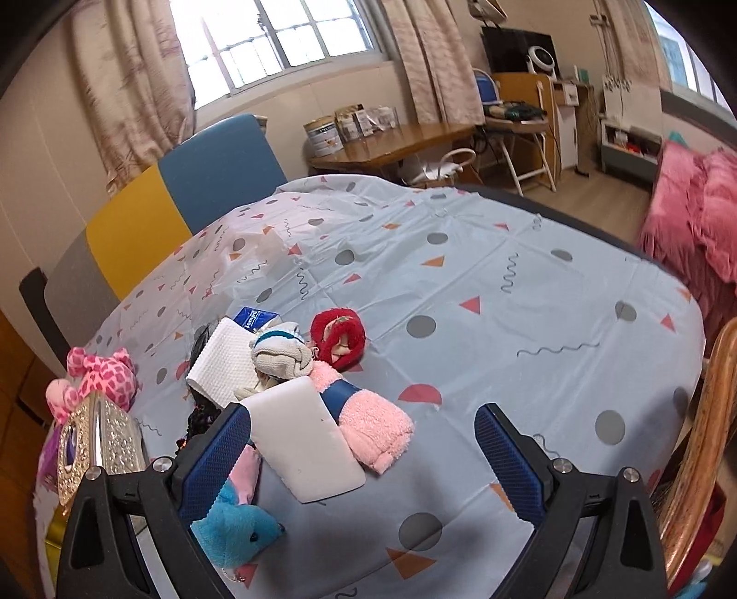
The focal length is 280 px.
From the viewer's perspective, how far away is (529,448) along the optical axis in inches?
2.90

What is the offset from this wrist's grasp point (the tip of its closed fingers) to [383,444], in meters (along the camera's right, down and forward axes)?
(0.013, 0.047, 0.051)

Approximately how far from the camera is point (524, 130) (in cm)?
102.3

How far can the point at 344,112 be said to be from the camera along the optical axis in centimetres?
106.0

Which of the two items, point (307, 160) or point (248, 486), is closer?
point (248, 486)

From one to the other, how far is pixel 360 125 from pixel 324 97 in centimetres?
23.2

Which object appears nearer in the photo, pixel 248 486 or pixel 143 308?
pixel 248 486

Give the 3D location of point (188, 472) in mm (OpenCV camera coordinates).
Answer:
(-51, 44, 63)

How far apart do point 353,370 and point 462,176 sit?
98.1 centimetres

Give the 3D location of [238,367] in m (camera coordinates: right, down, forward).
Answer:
(-0.140, 0.051, 0.296)

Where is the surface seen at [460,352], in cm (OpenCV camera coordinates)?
(9.3, 2.9, 25.5)

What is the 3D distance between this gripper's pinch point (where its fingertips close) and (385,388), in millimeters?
131

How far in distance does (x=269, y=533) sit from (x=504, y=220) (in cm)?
48.5

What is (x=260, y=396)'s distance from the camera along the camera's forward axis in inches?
6.83

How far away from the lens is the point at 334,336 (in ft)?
0.86

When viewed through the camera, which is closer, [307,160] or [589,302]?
[589,302]

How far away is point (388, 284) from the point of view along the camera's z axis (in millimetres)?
357

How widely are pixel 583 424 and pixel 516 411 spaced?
0.200 ft

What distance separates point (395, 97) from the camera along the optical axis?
1140 mm

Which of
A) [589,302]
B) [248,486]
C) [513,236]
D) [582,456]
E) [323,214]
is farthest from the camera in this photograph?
[323,214]

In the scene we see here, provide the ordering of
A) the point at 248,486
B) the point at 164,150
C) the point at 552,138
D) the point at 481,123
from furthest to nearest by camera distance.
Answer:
the point at 552,138 → the point at 481,123 → the point at 164,150 → the point at 248,486

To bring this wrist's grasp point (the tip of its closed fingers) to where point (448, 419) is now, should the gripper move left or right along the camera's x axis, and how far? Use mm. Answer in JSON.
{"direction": "right", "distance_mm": 69}

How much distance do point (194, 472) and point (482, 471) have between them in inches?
7.33

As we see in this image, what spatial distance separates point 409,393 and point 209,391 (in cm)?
20.3

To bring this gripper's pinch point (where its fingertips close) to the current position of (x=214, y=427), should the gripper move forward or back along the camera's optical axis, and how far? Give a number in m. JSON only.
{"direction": "back", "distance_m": 0.040}

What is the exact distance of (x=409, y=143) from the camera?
0.80m

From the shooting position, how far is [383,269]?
379 millimetres
